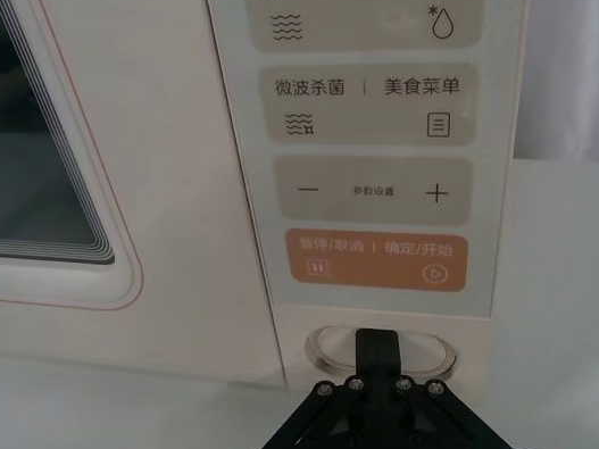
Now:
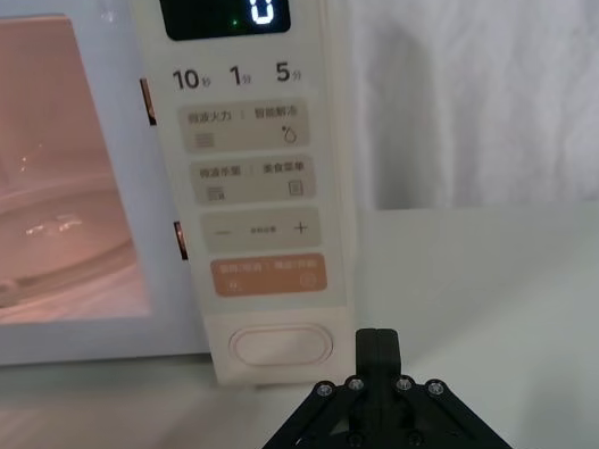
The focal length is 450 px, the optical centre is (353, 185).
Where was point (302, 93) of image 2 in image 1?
out of view
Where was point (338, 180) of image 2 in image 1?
[516, 115]
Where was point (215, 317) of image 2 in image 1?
[289, 307]
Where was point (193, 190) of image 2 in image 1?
[265, 116]
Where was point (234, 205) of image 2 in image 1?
[330, 146]
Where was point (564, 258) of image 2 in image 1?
out of view
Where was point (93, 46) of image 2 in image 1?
out of view
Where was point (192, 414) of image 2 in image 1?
[253, 418]
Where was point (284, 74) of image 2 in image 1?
out of view
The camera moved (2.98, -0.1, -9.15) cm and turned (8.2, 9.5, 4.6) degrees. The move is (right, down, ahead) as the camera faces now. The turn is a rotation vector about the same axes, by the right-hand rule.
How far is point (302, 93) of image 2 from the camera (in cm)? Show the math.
Same point in image 1: out of view, so can't triangulate
Depth ~ 20.0 cm
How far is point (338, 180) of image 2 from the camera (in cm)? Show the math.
Same point in image 1: (516, 115)
Lens distortion: small
Corrected for the turn = (516, 115) rotated by (-8.2, -9.5, -4.6) degrees = (431, 172)
Parallax in x = 431 - 338 = 93 px
Pixels from centre = 431 - 353 = 78 px
Depth = (focal length * move right - pixels from centre * move ahead) / parallax = (450 * 2.98 - 78 * (-9.15)) / 93 = (1341 - (-713.7)) / 93 = 2054.7 / 93 = 22.1 cm
